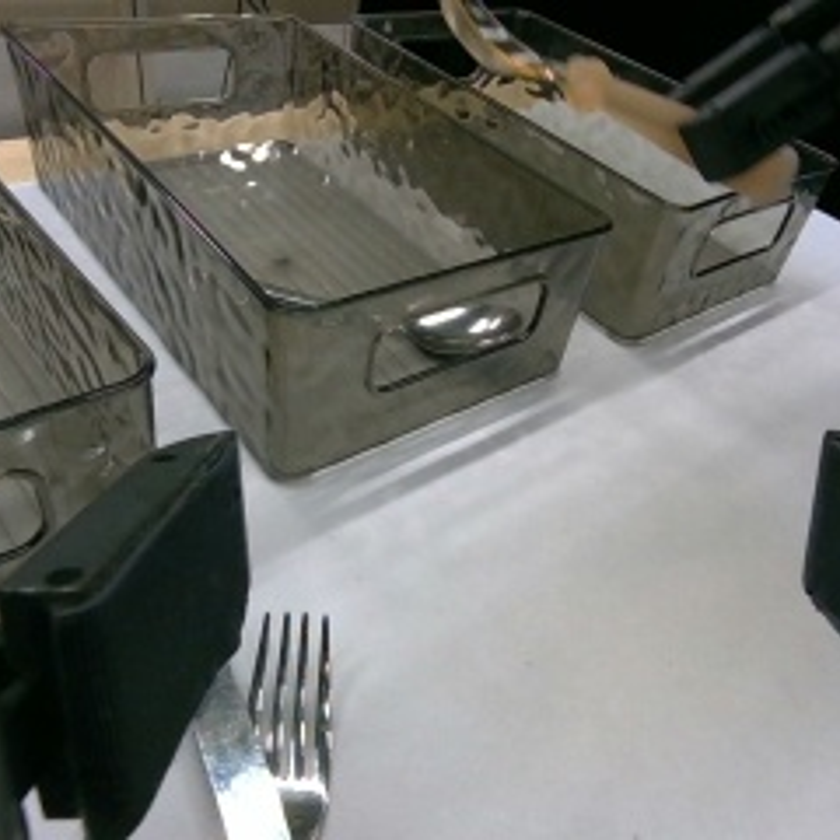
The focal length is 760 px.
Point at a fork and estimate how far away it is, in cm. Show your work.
Pixel: (285, 708)
Opposite edges: (253, 726), (330, 726)
Size in the image = 330 - 253 = 77 px
Real size ≈ 2.1 cm
Depth = focal length * real size / size in the image = 760 * 2.1 / 77 = 20.7 cm
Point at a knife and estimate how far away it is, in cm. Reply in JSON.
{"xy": [239, 778], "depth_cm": 19.7}
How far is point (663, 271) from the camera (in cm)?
35.5
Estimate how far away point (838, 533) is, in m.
0.089
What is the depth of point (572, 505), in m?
0.293
